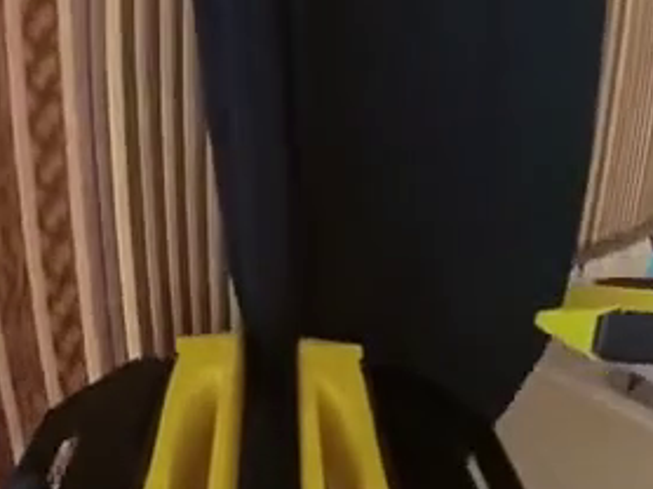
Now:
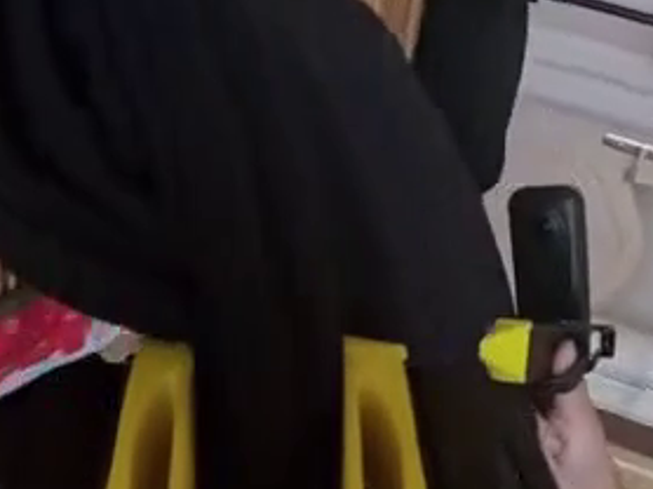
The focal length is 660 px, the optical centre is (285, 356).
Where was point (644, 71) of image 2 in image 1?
out of view
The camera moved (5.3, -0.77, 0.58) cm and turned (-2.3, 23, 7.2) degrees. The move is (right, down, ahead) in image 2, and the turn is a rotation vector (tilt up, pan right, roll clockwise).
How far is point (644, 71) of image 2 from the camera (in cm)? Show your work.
In image 1: out of view, so can't triangulate
Depth by eye: about 158.3 cm
